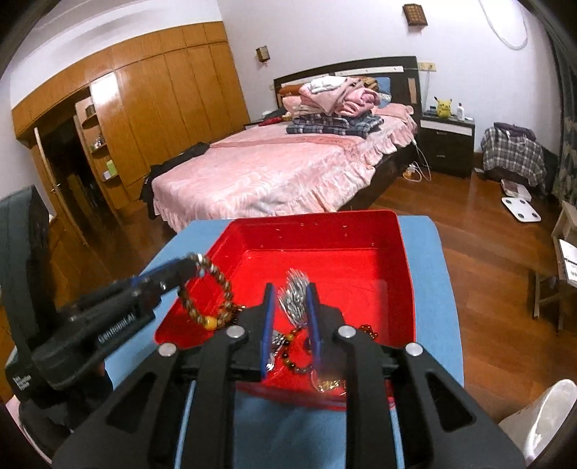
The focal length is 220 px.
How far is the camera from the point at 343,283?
0.942ft

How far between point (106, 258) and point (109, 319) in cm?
258.6

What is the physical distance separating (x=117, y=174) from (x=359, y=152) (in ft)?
10.035

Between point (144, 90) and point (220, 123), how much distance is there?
1.386 metres

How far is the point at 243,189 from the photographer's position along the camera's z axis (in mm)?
768

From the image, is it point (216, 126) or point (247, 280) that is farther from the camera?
point (216, 126)

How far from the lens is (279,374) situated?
20.4 centimetres

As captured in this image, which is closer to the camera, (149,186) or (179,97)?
(149,186)

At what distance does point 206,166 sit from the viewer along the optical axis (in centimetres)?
122.2

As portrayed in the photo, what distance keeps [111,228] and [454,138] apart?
4.120 meters

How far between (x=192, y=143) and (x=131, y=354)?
3.322 m

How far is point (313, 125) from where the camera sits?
127.3cm

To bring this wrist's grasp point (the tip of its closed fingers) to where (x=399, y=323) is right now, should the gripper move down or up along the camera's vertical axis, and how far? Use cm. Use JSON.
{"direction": "down", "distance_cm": 5.3}

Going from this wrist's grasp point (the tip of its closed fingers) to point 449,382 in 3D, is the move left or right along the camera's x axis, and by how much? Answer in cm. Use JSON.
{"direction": "right", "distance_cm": 4.9}

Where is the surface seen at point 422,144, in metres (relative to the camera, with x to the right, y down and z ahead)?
(1.108, -0.771, 1.488)

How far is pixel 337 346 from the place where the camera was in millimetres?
73

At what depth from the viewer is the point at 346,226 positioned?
30.8cm

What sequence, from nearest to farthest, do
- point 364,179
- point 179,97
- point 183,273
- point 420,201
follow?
point 183,273 → point 364,179 → point 420,201 → point 179,97

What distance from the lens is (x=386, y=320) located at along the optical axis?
0.225 metres

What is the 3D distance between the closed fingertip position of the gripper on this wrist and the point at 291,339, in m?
0.127

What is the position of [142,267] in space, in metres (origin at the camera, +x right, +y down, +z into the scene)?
(-1.179, 0.244, 1.489)

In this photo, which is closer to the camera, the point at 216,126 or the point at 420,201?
the point at 420,201

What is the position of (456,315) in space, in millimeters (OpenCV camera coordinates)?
(201, 94, 199)

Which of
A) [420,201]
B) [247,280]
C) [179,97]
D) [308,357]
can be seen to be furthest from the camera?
[179,97]

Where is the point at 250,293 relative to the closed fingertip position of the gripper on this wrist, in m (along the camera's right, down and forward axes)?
(-0.058, 0.046, 0.181)

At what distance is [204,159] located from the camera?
57.92 inches

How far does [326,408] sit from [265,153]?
3.771ft
